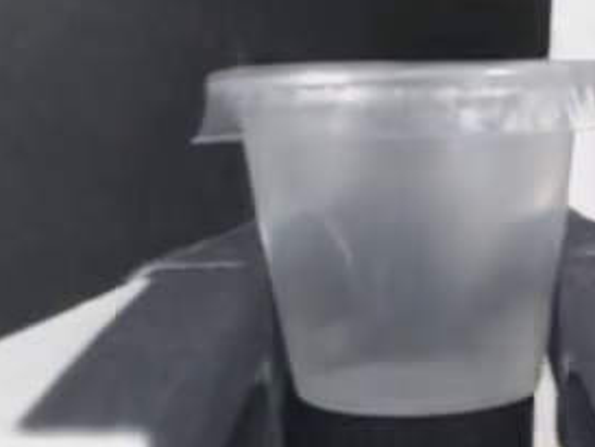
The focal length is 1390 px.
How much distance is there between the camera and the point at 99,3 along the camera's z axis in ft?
0.601

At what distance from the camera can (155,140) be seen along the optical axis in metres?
0.177

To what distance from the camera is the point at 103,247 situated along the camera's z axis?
174mm

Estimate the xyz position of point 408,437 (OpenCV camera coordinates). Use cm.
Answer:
(1.3, 2.5, 16.5)

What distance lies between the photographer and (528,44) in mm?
177

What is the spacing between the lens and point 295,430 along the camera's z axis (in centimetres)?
16.6

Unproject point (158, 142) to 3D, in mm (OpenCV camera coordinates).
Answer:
(-17, -10, 177)

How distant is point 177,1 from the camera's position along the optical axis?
0.182 m

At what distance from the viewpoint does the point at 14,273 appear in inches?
6.85

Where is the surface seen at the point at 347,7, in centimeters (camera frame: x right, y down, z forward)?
(0.6, -2.8, 18.0)

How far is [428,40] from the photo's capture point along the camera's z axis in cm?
17.8

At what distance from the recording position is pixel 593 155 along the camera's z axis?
173 millimetres
